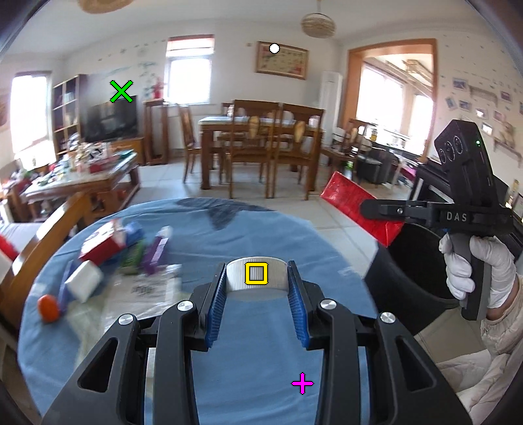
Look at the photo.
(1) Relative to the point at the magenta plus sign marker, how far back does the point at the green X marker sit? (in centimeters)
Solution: ~247.1 centimeters
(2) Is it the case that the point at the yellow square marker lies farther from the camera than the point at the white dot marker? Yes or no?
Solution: No
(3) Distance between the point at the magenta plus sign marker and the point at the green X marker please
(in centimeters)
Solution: ~448.8 centimeters
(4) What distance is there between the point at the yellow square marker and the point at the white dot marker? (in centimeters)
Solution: ~420.8 centimeters
